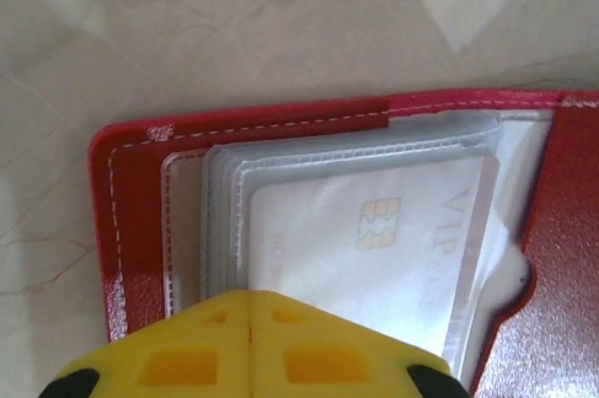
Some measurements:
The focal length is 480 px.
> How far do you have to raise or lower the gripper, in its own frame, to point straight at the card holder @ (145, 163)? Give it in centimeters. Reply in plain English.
The up/down move of the end effector in its own frame that lines it up with the card holder @ (145, 163) is 3.0 cm up.
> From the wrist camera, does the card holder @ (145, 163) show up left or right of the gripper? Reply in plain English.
With the gripper as reference, the card holder @ (145, 163) sits to the left.
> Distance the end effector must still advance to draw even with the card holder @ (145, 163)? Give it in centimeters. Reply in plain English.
To be level with the card holder @ (145, 163), the gripper must still advance 0.7 cm.
